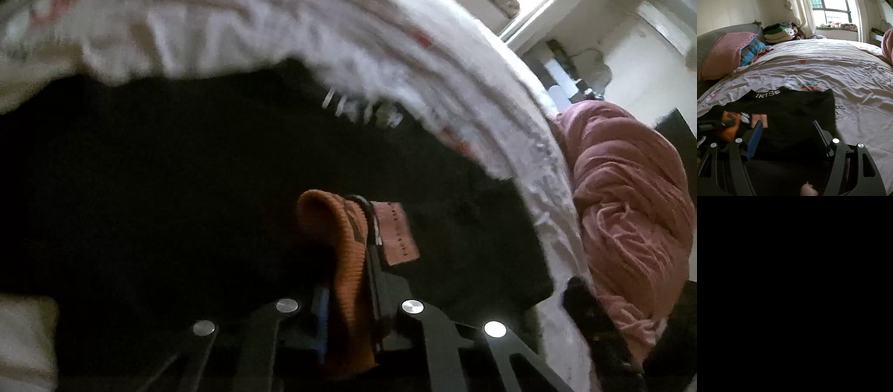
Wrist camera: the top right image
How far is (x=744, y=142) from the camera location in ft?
0.215

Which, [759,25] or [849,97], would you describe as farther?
[759,25]

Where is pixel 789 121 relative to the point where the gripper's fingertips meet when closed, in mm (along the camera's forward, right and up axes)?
(100, -5, -22)

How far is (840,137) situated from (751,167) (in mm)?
204

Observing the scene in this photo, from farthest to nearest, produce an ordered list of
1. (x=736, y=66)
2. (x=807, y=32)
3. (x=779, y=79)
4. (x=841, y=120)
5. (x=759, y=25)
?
(x=807, y=32), (x=759, y=25), (x=736, y=66), (x=779, y=79), (x=841, y=120)

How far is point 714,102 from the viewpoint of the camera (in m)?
0.361

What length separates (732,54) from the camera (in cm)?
52.0

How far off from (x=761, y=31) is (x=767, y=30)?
4.80 inches

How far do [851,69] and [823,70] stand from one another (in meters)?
0.153

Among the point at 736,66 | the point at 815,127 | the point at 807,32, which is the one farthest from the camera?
the point at 807,32

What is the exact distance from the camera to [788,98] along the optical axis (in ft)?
0.986

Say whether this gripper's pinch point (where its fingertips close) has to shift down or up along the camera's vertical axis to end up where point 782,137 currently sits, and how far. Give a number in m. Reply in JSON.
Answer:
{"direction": "down", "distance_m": 0.051}

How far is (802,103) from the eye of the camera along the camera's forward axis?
0.269 meters

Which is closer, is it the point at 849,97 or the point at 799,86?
the point at 849,97

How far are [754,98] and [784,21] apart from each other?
7.105 feet

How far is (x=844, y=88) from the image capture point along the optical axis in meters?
0.295

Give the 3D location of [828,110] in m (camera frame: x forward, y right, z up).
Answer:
(0.227, 0.086, -0.032)

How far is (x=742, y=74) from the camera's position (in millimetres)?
535

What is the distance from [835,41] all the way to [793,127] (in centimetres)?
140.7

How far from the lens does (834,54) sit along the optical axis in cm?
57.4

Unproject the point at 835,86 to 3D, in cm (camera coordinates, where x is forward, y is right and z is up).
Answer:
(31.3, 14.7, 4.1)

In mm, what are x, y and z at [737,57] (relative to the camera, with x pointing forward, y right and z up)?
(545, -418, 302)

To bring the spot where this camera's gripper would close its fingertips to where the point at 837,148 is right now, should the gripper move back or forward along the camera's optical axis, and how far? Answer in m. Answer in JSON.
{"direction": "back", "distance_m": 0.066}

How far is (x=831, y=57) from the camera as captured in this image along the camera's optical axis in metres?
0.523

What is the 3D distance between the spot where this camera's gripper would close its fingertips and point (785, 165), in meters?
0.097

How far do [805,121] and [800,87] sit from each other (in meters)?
0.157

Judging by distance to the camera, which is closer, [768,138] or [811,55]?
[768,138]
